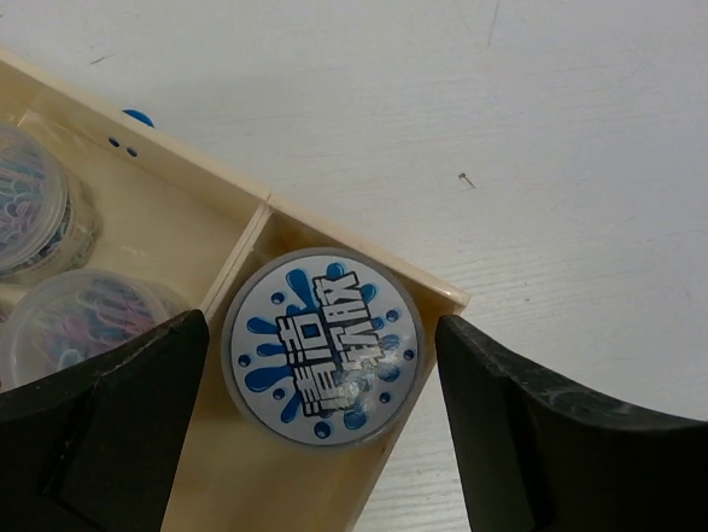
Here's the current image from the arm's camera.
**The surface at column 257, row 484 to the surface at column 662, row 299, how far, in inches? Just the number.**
8.4

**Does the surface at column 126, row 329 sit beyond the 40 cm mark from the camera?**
no

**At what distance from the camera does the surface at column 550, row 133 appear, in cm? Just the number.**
24.6

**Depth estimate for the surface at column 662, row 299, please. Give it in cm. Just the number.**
23.7

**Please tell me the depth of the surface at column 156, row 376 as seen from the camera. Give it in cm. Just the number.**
11.2

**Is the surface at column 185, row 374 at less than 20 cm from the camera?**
yes

